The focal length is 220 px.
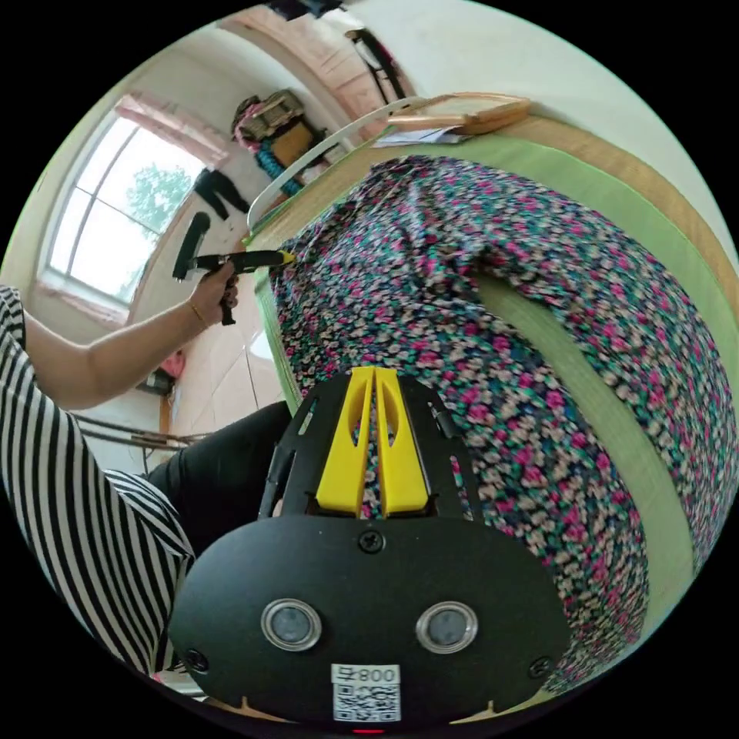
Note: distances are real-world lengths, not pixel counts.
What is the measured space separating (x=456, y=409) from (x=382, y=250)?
25.5 centimetres

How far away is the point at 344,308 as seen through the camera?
0.308m

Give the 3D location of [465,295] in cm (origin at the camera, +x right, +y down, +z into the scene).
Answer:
(10.5, -9.1, 22.5)

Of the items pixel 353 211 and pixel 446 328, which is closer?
pixel 446 328

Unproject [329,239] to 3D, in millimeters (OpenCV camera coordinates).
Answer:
(-87, -275, 385)

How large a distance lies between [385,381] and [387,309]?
18.6 cm

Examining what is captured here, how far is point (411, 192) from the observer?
0.327 m

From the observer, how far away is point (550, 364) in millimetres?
163

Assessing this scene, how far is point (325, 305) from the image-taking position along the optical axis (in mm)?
331

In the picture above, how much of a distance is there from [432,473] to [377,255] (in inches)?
12.74

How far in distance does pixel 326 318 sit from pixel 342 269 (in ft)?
0.302

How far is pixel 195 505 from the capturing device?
0.224m

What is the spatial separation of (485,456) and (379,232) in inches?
14.01

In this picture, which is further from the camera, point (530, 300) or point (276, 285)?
point (276, 285)

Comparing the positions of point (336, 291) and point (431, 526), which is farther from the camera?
point (336, 291)

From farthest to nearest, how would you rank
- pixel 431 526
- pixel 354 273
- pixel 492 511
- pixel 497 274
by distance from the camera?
1. pixel 354 273
2. pixel 497 274
3. pixel 492 511
4. pixel 431 526

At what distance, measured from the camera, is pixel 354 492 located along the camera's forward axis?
0.062 meters

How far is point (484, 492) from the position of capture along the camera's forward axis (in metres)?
0.156

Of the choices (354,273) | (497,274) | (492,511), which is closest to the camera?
(492,511)

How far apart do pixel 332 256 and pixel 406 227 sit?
0.144 metres

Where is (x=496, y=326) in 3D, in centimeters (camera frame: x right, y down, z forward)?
(12.3, -5.0, 19.5)

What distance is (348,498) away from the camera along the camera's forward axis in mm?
60

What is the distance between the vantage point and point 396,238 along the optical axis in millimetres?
294
